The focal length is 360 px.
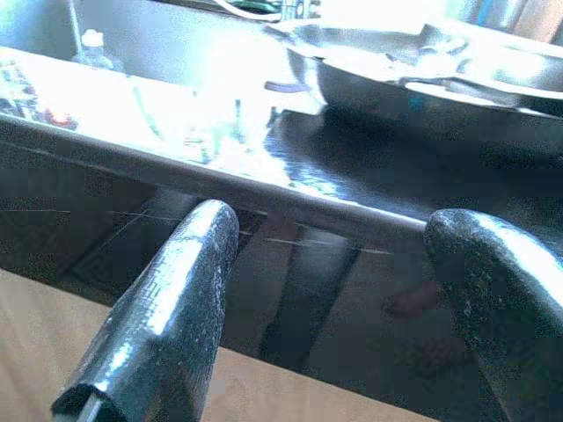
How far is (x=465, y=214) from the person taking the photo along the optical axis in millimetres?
87

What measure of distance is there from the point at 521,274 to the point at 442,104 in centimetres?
9.2

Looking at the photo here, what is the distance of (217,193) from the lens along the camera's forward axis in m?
0.131

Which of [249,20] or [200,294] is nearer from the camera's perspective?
[200,294]

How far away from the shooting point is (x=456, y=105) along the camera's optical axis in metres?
0.136

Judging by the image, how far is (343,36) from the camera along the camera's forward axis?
0.258 metres

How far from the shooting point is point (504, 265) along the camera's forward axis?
70mm

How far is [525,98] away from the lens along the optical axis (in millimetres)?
130

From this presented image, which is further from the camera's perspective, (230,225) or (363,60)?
(363,60)

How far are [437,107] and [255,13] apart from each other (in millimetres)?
501

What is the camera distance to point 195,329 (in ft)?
0.207

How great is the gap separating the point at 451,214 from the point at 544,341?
0.124 ft

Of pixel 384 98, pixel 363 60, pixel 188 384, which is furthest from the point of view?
pixel 363 60

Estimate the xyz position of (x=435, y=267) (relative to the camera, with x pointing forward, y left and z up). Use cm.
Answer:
(9.7, -4.3, -1.7)

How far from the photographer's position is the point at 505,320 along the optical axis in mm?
69

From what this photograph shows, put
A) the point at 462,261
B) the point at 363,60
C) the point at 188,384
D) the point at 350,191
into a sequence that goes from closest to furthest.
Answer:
the point at 188,384, the point at 462,261, the point at 350,191, the point at 363,60

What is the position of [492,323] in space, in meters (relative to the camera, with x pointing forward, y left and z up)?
(0.073, -0.044, -0.024)

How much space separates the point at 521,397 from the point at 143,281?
0.071 m

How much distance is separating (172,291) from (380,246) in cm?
7.9

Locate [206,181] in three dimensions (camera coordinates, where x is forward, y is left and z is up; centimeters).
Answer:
(13.2, 2.8, 0.9)

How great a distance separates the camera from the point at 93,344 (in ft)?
0.174

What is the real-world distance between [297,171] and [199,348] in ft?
0.284

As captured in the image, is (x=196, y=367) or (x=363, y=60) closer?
(x=196, y=367)
